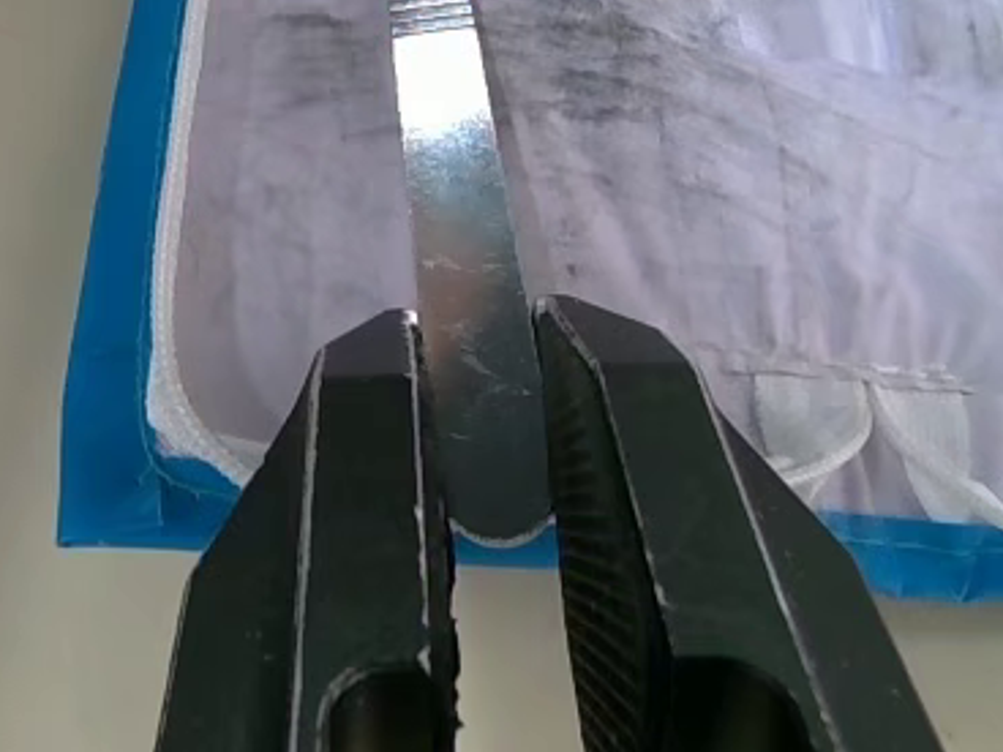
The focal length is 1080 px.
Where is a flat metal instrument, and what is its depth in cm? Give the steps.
Pixel: (437, 129)
Opposite edges: (408, 187), (503, 174)
Apparent span = √((503 - 408)² + (187 - 174)²) = 96 px
True span ≈ 1.1 cm
Depth = focal length × true span / apparent span = 1080 × 1.1 / 96 = 12.4 cm
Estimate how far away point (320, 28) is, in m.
0.14
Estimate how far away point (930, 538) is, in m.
0.13
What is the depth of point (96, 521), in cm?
11.9
